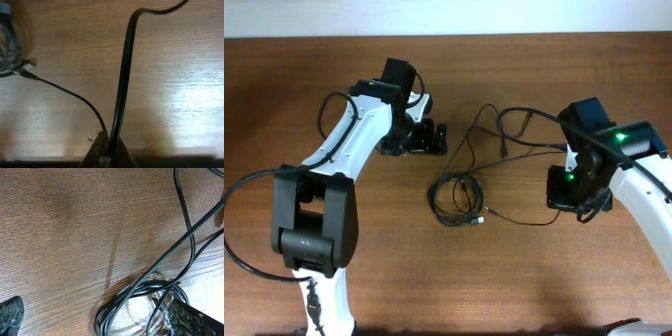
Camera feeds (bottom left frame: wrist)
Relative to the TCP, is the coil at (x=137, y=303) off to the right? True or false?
true
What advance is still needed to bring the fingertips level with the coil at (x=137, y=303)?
0.070 m from the fingertips.
